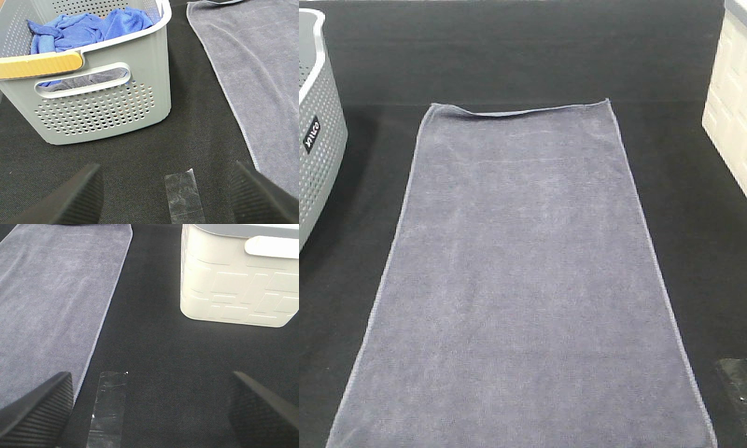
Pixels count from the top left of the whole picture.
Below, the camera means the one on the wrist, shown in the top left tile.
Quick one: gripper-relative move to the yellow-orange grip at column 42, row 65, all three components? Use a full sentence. The hand-frame displacement from the fingertips to the yellow-orange grip at column 42, row 65 is 13.7 cm to the left, 1.9 cm up and 19.4 cm forward.
